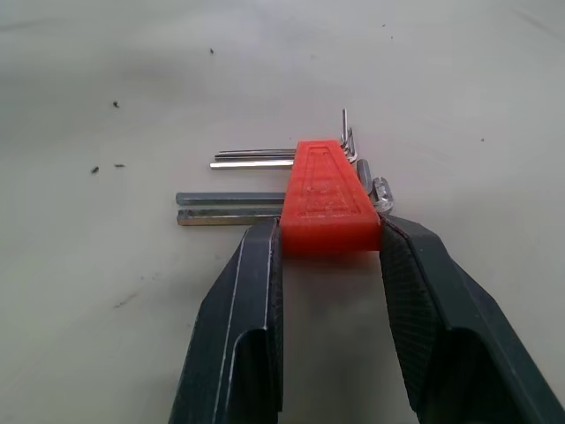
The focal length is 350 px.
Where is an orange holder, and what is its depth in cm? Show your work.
Location: (328, 199)
Edge pixels: (284, 202), (366, 193)
Size in pixels = √((366 − 284)² + (202 − 193)²) = 82 px
Actual size ≈ 2.4 cm
Depth = focal length × actual size ÷ size in pixels = 350 × 2.4 ÷ 82 = 10.2 cm
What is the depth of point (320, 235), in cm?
9.2
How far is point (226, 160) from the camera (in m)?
0.136
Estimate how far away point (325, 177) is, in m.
0.108
